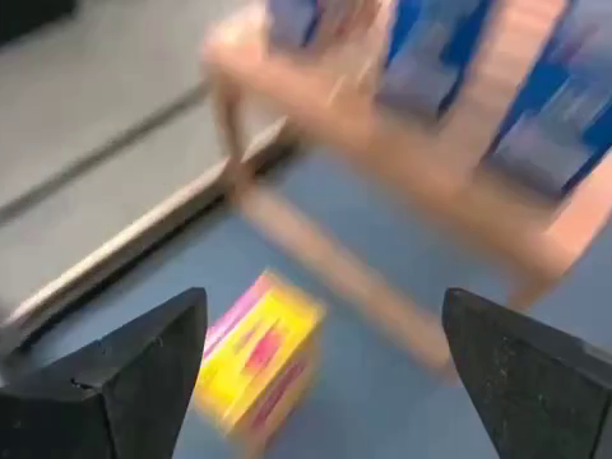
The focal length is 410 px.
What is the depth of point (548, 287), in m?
0.19
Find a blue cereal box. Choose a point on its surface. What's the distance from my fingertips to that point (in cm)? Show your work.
Where the fingertips would meet: at (327, 305), depth ≈ 11.0 cm
Blue cereal box: at (436, 24), depth ≈ 18.1 cm
Forward = object depth - fingertip depth = 18.1 - 11.0 = 7.1 cm
Right of the fingertips ≈ 5.5 cm
Down from the fingertips ≈ -11.1 cm
Straight-line distance = √(forward² + right² + down²) = √(7.1² + 5.5² + (-11.1)²) = 14.3 cm
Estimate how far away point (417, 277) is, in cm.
35.7
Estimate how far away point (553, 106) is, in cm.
16.5
